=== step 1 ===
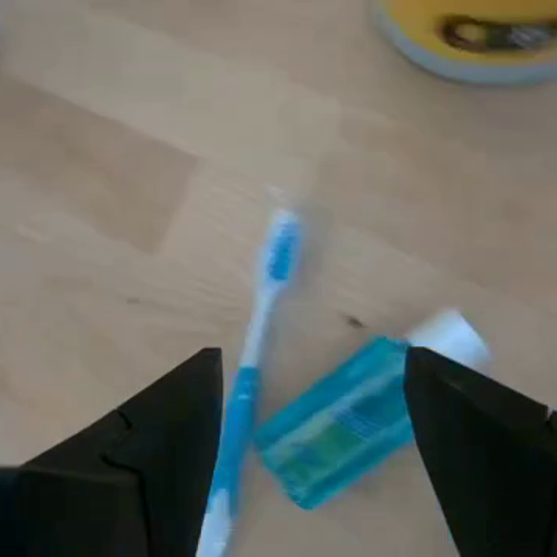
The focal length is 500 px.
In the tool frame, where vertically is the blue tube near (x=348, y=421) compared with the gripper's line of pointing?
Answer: down: 5.9 centimeters
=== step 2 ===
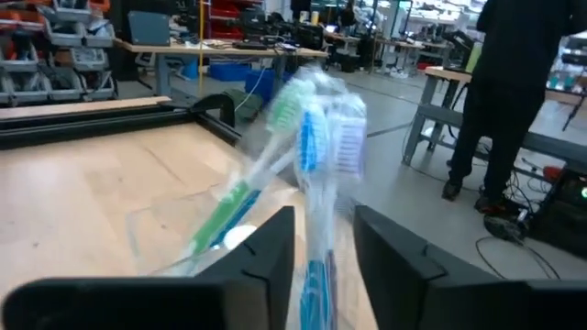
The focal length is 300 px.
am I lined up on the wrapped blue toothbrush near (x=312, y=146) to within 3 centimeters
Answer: yes
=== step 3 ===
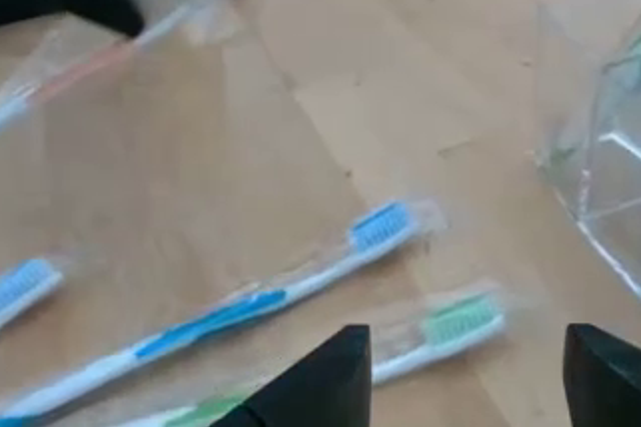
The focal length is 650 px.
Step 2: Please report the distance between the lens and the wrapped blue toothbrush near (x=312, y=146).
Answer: 13.5 centimeters
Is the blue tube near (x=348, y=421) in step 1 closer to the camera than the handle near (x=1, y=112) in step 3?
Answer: yes
